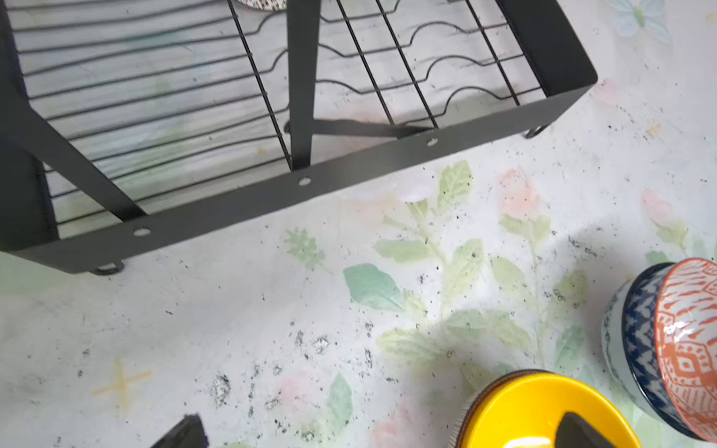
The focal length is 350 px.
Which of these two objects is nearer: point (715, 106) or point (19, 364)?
point (19, 364)

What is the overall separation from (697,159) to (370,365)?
16.56 inches

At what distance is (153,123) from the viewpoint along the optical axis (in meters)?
0.28

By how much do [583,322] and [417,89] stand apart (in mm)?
241

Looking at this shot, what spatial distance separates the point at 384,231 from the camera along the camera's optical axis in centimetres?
29.2

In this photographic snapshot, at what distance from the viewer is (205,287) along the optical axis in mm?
260

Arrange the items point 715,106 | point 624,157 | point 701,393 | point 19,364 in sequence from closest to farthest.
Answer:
point 19,364 → point 701,393 → point 624,157 → point 715,106

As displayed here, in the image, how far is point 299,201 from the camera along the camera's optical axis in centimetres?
27.7

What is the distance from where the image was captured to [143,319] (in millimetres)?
249

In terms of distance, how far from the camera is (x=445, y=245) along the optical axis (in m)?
0.30

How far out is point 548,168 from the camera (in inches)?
13.29

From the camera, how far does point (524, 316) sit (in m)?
0.29

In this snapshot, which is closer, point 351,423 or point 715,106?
point 351,423

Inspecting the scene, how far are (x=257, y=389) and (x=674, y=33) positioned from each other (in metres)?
0.60

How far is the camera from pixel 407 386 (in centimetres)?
26.0

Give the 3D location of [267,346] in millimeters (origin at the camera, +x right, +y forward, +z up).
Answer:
(-64, 254, -81)

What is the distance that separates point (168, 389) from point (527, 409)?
0.753ft

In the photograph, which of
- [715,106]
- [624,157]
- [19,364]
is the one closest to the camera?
[19,364]

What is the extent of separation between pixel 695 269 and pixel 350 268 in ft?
0.86

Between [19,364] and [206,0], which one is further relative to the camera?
[206,0]

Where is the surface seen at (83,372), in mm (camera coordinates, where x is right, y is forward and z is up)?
(-172, 235, -88)

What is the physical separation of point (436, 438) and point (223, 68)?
318mm

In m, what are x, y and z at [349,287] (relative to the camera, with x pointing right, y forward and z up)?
(-0.007, 0.275, -0.046)
